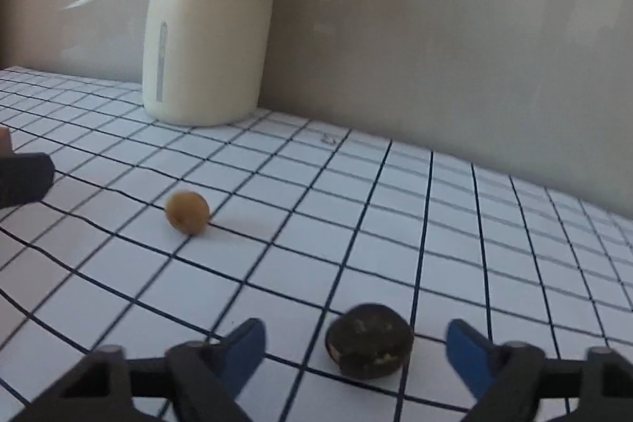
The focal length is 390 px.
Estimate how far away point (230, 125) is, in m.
0.383
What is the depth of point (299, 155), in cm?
35.4
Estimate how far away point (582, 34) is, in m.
0.343
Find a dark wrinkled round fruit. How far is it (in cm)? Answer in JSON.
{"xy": [370, 341], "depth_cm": 16.1}
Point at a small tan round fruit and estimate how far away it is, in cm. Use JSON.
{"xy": [187, 212], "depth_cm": 22.1}
